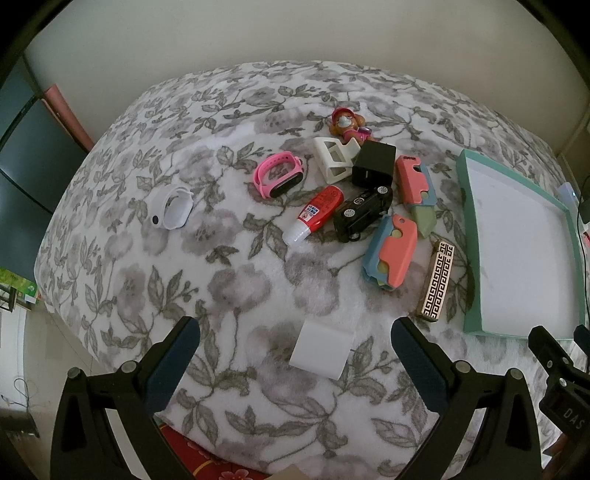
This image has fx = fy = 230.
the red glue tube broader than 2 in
no
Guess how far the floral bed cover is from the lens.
9.2 in
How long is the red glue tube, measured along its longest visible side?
3.0 in
